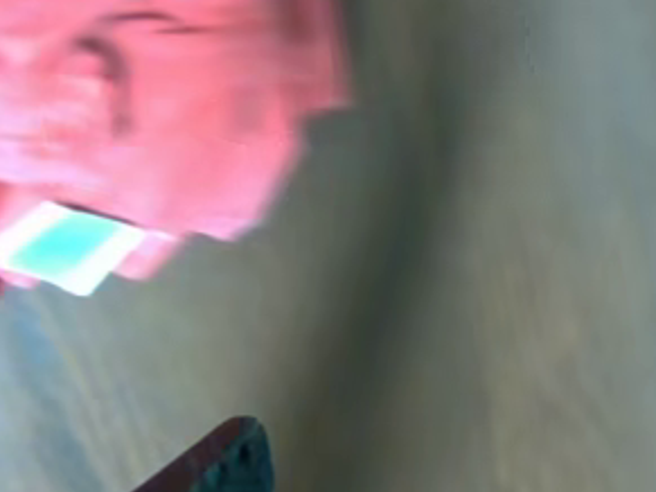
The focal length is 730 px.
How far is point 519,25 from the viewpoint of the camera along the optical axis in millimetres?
393

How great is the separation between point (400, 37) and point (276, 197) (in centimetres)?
10.2

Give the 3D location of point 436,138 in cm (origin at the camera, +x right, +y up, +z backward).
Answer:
(5.8, 5.7, -38.4)

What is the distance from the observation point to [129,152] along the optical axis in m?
0.30

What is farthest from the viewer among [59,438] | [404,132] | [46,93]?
[404,132]

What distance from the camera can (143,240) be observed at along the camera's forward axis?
326 millimetres

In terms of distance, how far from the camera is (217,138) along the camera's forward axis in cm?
31.4

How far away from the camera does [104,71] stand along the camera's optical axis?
0.28 meters

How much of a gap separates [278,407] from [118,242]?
115 millimetres

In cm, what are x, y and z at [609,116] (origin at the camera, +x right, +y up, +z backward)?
(17.6, 8.1, -43.3)

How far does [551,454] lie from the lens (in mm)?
463

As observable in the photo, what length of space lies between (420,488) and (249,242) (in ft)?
0.58

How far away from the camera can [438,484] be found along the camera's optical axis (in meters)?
0.43

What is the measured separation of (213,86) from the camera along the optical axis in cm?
30.3

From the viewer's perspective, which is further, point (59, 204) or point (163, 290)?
point (163, 290)

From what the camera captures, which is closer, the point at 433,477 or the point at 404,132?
the point at 404,132

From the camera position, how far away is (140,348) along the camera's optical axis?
0.34 m

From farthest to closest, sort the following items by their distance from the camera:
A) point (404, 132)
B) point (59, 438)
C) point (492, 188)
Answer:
1. point (492, 188)
2. point (404, 132)
3. point (59, 438)

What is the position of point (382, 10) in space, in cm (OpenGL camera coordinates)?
(2.7, 11.6, -35.8)

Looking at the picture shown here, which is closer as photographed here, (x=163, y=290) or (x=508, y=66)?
(x=163, y=290)

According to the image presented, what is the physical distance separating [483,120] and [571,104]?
0.219ft

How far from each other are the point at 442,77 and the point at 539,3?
7.9cm

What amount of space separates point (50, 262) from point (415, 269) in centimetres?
17.3
